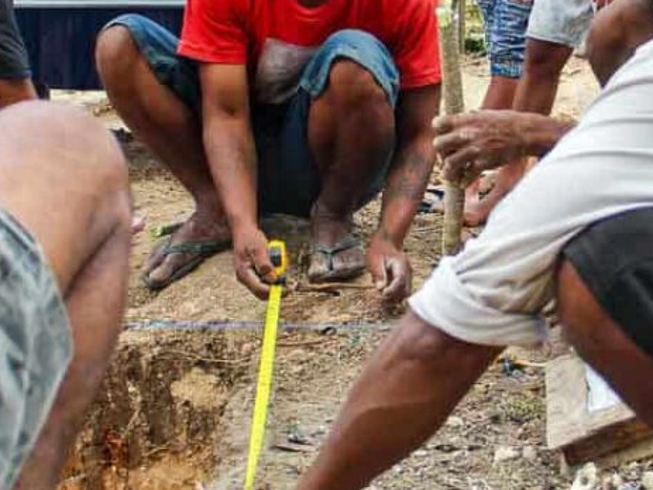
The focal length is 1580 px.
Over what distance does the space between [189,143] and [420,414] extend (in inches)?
95.8

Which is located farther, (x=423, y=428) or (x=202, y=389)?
(x=202, y=389)

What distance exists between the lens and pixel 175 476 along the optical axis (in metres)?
3.91

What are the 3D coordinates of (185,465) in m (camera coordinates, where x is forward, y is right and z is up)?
(3.89, -0.34, -0.54)

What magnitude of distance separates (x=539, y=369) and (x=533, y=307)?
1603mm

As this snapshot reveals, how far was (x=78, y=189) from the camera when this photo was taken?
5.96 ft

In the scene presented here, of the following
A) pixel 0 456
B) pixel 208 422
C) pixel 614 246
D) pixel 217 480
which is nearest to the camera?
pixel 0 456

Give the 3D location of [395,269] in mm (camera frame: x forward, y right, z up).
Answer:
(4060, 178, -61)

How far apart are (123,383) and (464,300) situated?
214 cm

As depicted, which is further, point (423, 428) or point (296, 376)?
point (296, 376)

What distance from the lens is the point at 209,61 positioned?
4.24 meters

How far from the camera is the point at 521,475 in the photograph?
3060 mm

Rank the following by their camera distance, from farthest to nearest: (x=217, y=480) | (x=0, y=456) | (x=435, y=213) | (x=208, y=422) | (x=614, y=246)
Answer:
(x=435, y=213) → (x=208, y=422) → (x=217, y=480) → (x=614, y=246) → (x=0, y=456)

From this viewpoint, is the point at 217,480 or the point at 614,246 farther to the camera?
the point at 217,480

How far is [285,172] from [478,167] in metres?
1.62

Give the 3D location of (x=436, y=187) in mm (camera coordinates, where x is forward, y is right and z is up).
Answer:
(5827, 406, 213)

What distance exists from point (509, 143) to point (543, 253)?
0.87 meters

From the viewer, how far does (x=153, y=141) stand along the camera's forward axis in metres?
4.50

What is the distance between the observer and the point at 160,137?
176 inches

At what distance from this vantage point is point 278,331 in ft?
13.3

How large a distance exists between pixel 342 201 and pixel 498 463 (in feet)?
4.49

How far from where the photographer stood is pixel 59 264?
1749mm

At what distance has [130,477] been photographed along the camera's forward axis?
4033 millimetres
